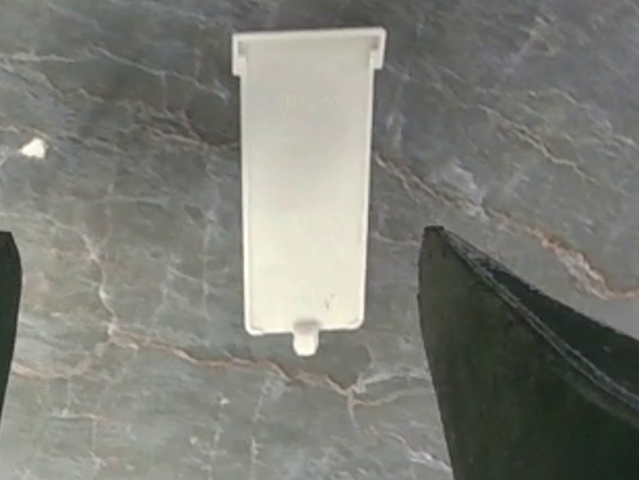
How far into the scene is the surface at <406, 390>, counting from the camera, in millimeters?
196 mm
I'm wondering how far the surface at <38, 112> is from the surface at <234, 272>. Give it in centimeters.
4.9 cm
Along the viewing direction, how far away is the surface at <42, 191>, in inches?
6.3 in
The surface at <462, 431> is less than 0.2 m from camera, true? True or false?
true
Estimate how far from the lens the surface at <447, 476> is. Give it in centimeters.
20.9 cm
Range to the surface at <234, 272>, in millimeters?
175 mm
